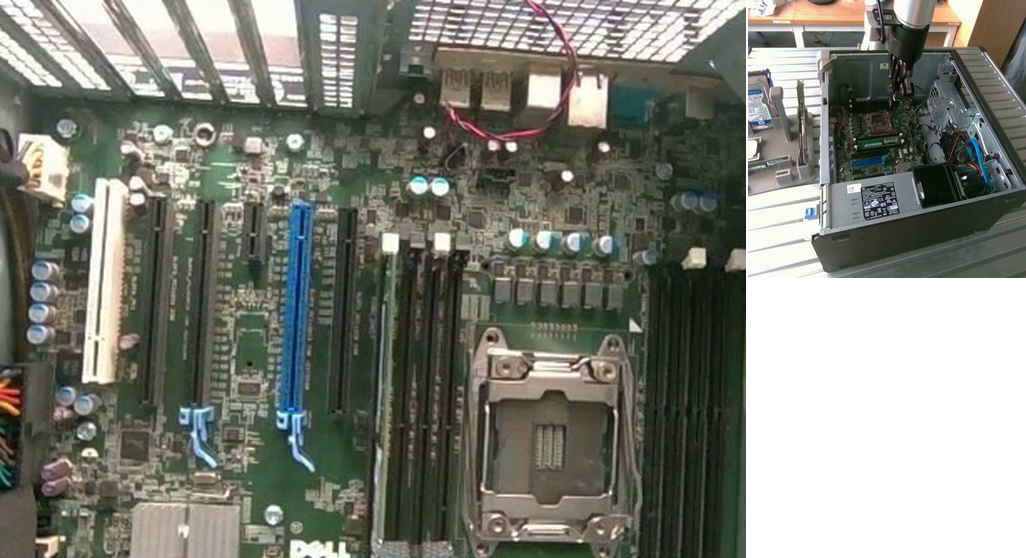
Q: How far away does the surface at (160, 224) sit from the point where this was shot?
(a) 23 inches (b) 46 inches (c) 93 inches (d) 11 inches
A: d
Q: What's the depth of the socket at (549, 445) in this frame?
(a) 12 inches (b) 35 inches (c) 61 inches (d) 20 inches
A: a
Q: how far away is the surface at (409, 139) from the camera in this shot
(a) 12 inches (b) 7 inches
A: a
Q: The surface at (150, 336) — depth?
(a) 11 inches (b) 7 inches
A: a
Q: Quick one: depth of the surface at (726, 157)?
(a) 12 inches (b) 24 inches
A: a
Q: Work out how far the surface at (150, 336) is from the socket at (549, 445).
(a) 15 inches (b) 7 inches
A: b
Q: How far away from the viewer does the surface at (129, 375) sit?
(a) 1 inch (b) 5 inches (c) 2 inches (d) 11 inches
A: d
